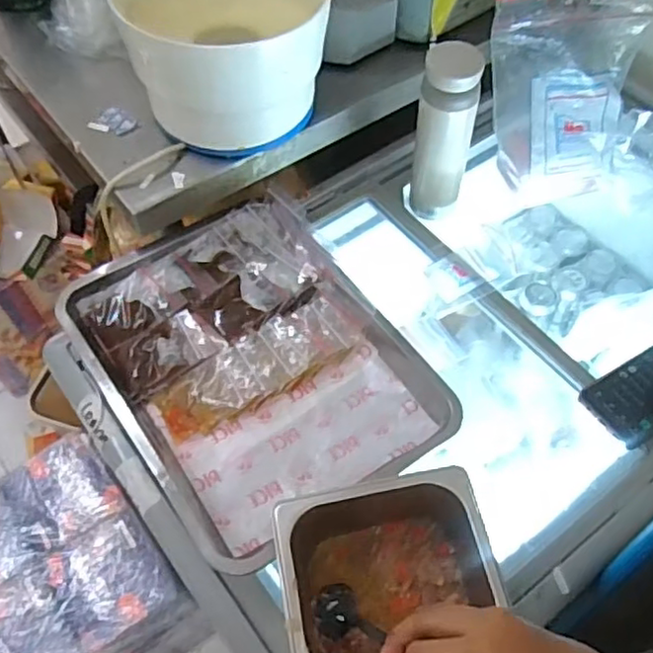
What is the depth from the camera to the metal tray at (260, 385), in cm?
69.7
